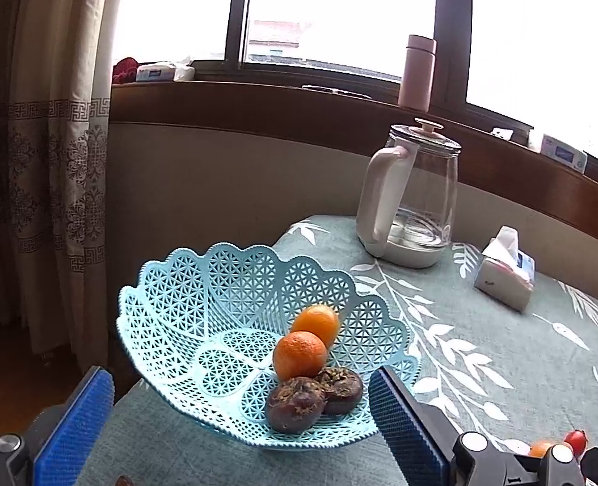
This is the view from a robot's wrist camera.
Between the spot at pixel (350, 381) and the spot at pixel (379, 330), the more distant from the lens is the spot at pixel (379, 330).
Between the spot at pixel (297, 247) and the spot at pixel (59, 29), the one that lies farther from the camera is the spot at pixel (59, 29).
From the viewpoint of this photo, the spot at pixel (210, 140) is 777 millimetres away.
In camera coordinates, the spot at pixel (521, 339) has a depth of 364 millimetres.
